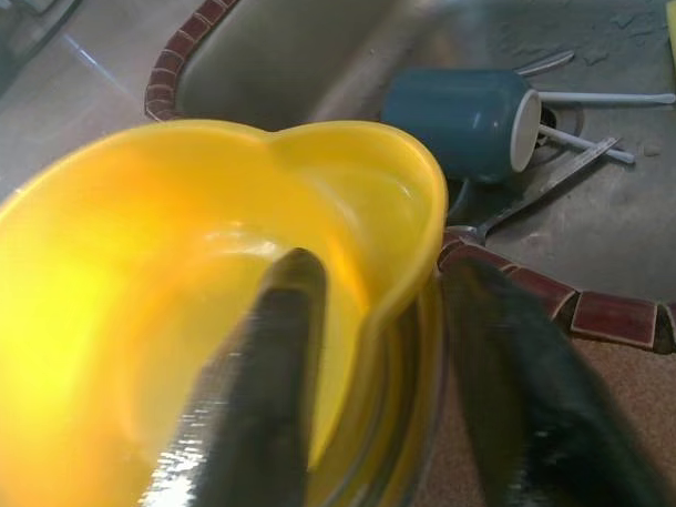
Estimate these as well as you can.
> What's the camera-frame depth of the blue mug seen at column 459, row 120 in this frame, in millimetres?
291 mm
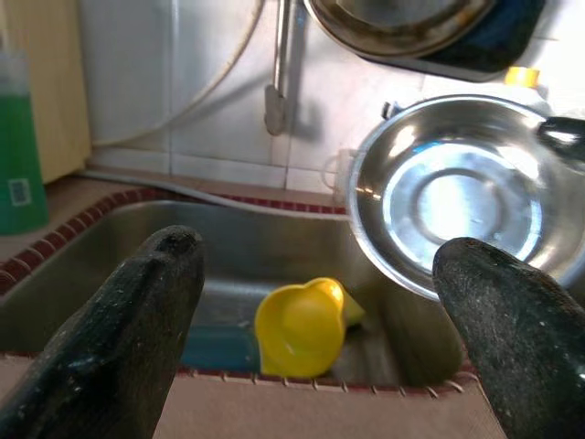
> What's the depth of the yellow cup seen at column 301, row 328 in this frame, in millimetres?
455 mm
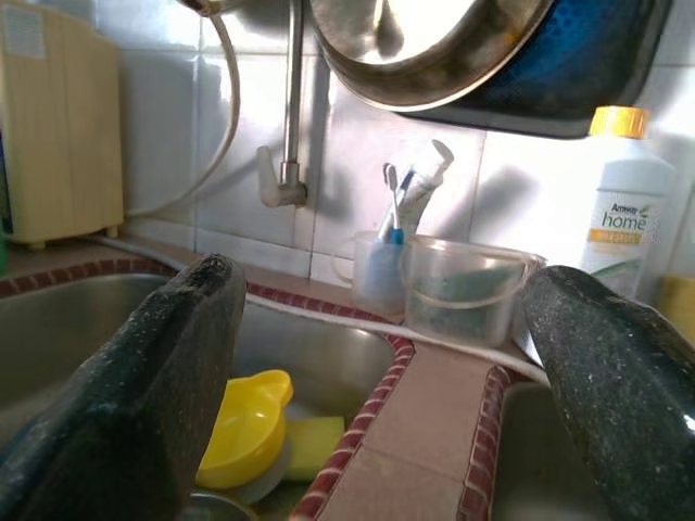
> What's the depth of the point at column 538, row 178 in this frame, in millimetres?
458 mm
